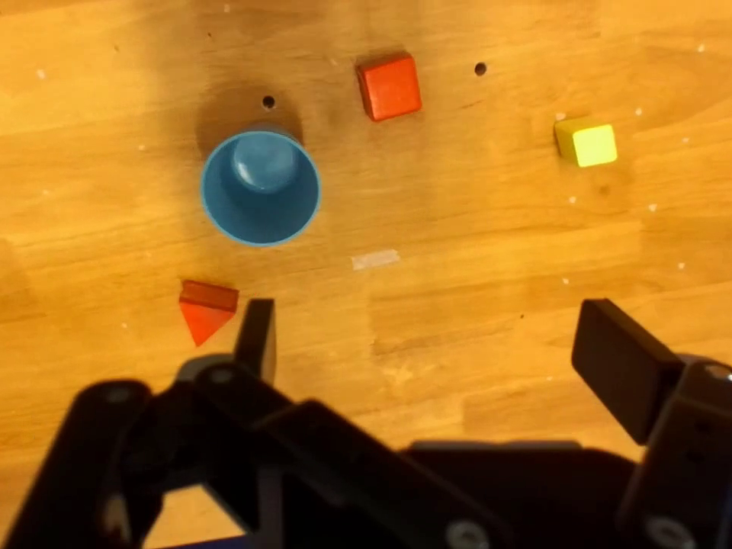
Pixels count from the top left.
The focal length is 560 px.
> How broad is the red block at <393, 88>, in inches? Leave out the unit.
1.7
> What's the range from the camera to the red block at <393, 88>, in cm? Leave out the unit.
41.5
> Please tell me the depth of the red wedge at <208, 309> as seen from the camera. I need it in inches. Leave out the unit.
19.0
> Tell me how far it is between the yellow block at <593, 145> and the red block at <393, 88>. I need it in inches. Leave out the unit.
6.6
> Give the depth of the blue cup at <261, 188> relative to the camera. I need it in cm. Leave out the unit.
46.9
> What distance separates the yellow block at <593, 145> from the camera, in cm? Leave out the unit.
44.4
